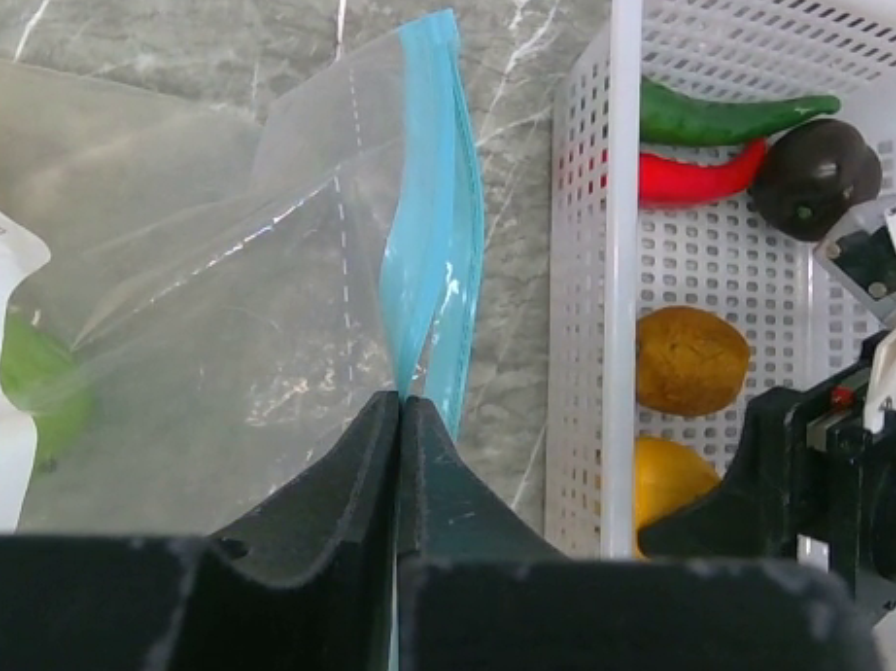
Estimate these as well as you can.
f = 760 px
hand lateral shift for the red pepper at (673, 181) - 0.13 m to the right.
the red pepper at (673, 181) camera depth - 0.39 m.
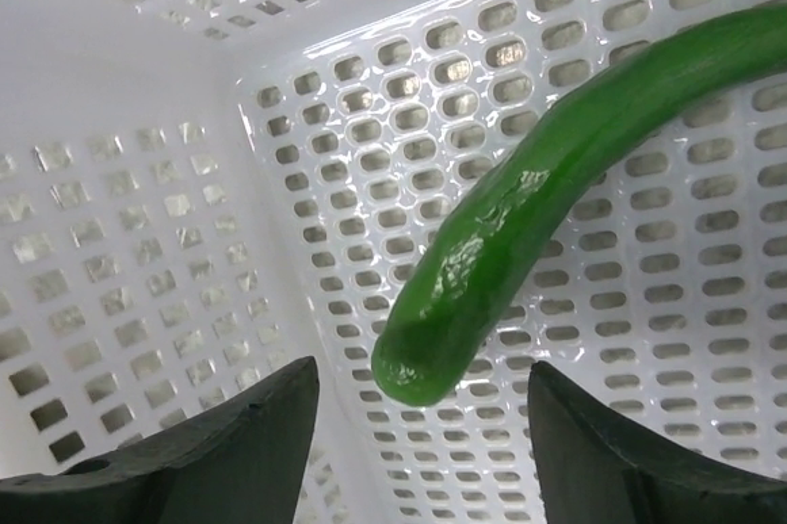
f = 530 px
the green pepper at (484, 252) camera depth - 0.13 m.
